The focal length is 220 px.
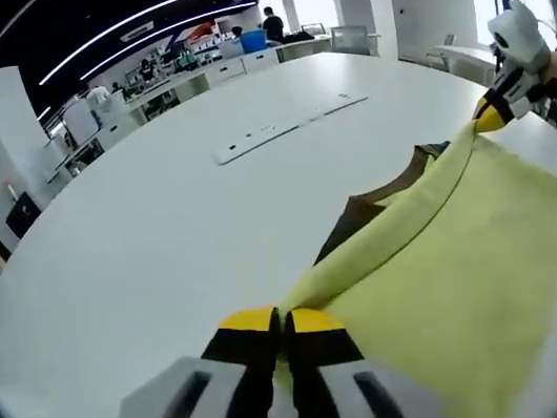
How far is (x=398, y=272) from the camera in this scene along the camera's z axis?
0.411 feet

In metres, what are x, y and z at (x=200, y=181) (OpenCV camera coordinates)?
(-0.097, -0.035, 0.264)

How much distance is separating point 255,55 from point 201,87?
0.671 meters

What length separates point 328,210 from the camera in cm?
18.1

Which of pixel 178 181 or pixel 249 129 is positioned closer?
pixel 178 181

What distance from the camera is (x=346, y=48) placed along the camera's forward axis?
204.2cm

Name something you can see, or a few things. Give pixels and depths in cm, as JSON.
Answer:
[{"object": "garment", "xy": [458, 273], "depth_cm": 10.8}]

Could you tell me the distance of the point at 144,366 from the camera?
11.4cm

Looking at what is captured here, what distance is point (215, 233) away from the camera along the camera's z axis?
19.4 cm

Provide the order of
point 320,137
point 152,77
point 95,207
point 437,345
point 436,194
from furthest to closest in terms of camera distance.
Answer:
point 152,77 → point 95,207 → point 320,137 → point 436,194 → point 437,345

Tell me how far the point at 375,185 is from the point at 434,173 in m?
0.057

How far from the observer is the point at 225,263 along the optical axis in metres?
0.168

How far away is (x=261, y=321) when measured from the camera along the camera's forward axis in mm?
92

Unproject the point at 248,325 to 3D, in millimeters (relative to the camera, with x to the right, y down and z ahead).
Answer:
(-13, 52, 89)

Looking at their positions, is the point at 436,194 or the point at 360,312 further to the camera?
the point at 436,194

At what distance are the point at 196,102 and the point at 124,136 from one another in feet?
4.732

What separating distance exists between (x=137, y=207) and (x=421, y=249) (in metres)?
0.330

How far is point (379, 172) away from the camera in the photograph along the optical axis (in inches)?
7.79
